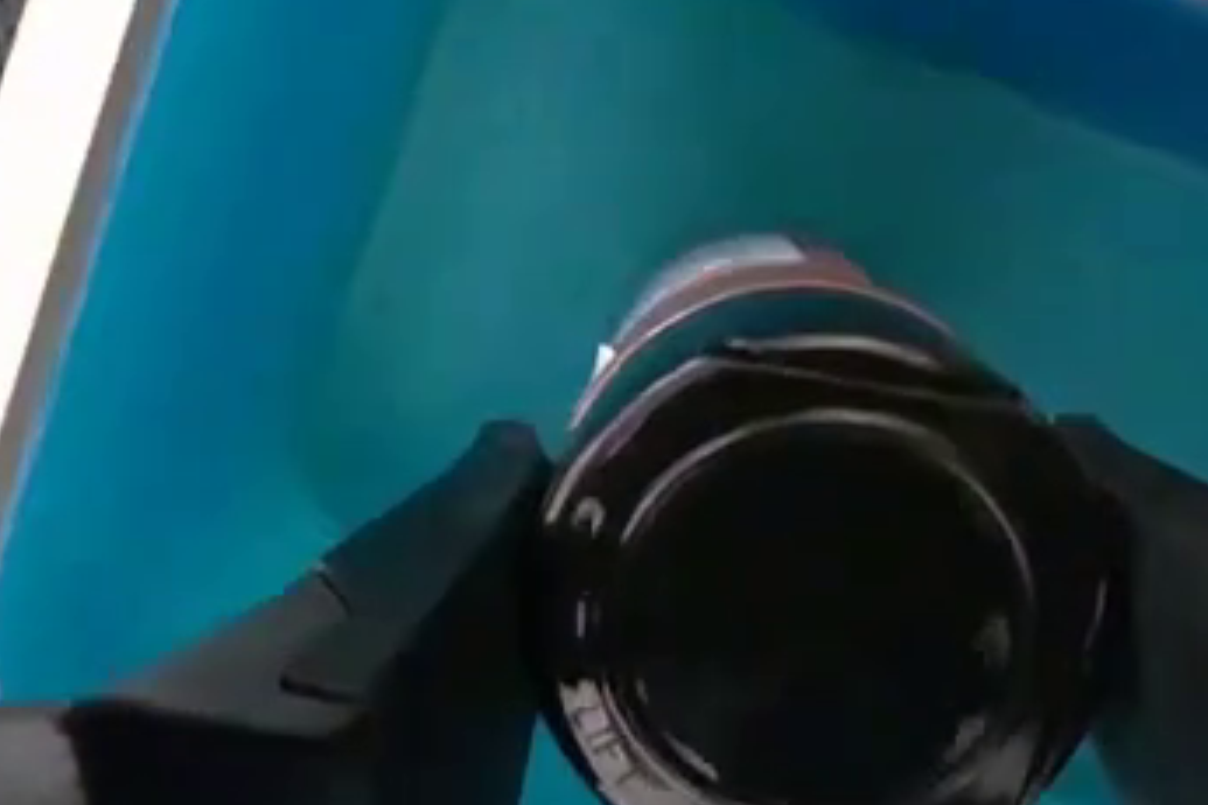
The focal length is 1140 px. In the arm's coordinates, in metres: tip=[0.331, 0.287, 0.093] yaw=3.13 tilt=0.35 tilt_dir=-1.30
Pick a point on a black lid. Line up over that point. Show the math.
Black lid: pixel (803, 596)
Going straight down, the gripper lands at: (790, 484)
Error right in the picture ~ 0.001 m
Error up in the picture ~ -0.002 m
Picture right, in the arm's axes = (cos(yaw), sin(yaw)) = (cos(3.13), sin(3.13)) = (-1.000, 0.012)
Picture up, in the arm's axes = (-sin(yaw), cos(yaw)) = (-0.012, -1.000)
Move = error right * picture right + error up * picture up = 0.001 * (-1.000, 0.012) + (-0.002) * (-0.012, -1.000) = (-0.001, 0.002) m
Target = tip + move = (0.331, 0.287) + (-0.001, 0.002) = (0.330, 0.289) m
Length of the move = sqrt((-0.001)**2 + 0.002**2) = 0.002 m
Lined up before moving (within 0.02 m)? 0.002 < 0.02, so yes
